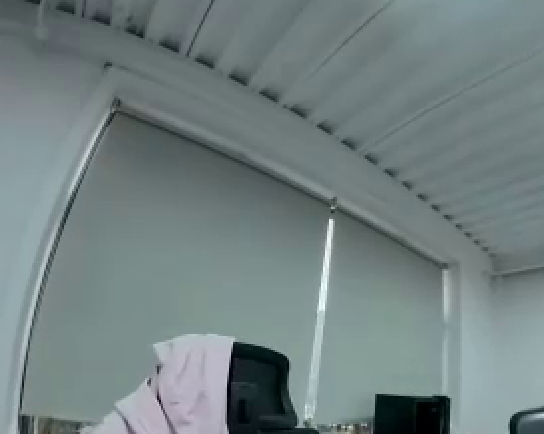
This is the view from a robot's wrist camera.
- the surface at (481,219) camera distance: 2.82 metres
- the surface at (277,259) depth (from camera): 2.14 metres
- distance from the surface at (345,391) to the surface at (277,259): 1.14 metres
- the surface at (162,94) depth estimate: 1.98 metres
